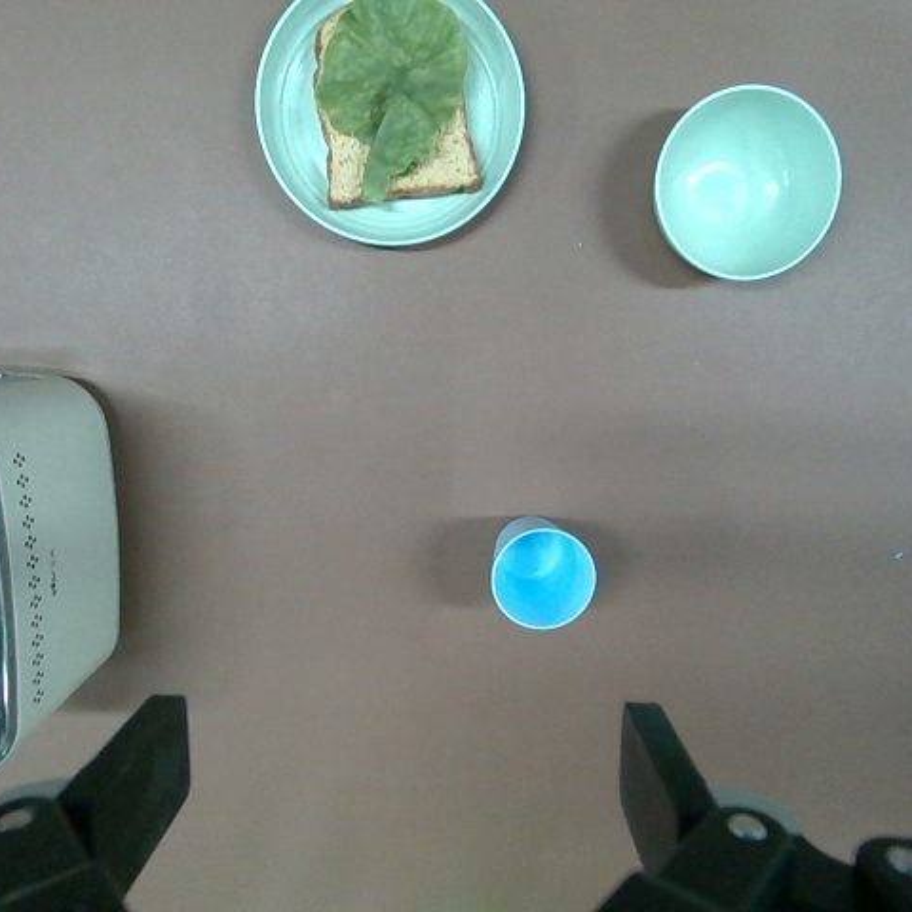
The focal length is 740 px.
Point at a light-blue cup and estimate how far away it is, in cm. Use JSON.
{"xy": [546, 574], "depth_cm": 60.8}
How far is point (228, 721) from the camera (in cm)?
64.6
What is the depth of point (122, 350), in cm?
59.1
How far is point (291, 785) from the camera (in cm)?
65.8
